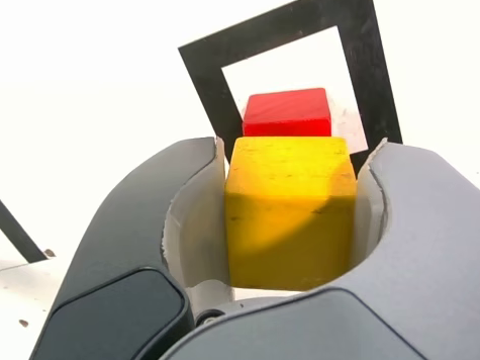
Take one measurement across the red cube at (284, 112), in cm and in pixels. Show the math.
Real size: about 4.1 cm
Opposite edges: (245, 112), (329, 112)
Apparent size = 329 - 245 = 84 px
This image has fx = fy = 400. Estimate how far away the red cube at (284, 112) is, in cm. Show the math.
Distance from the camera = focal length * real size / apparent size = 400 * 4.1 / 84 = 19.5 cm
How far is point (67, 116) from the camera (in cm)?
23.8
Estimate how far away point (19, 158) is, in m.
0.259
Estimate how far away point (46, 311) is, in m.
0.343
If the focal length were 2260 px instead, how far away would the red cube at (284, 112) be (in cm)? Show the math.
Distance from the camera = focal length * real size / apparent size = 2260 * 4.1 / 84 = 110.3 cm
